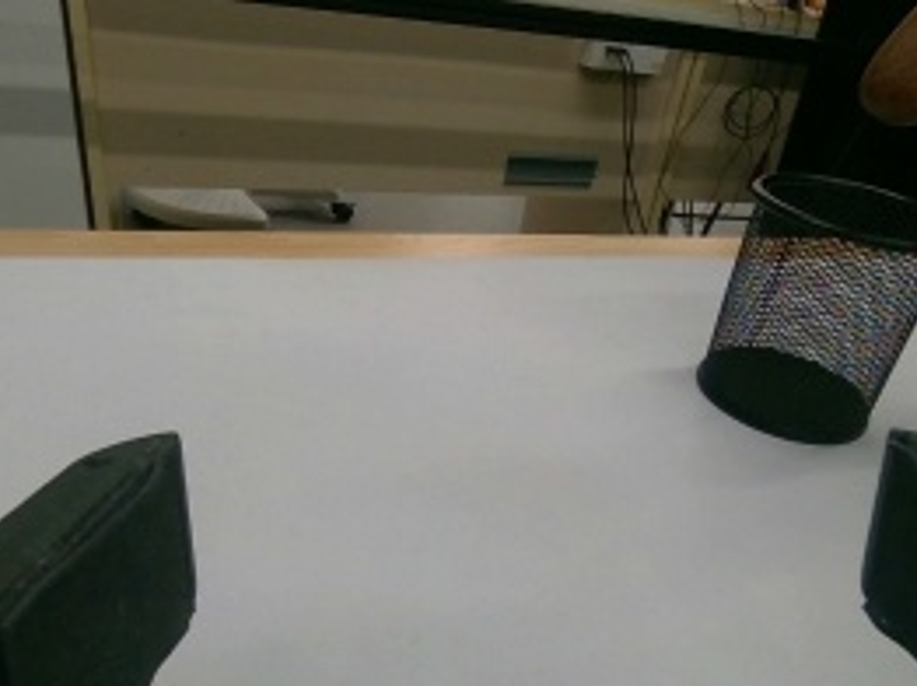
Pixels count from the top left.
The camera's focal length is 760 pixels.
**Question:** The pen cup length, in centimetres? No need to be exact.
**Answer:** 13

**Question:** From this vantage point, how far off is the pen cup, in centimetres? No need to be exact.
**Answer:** 30

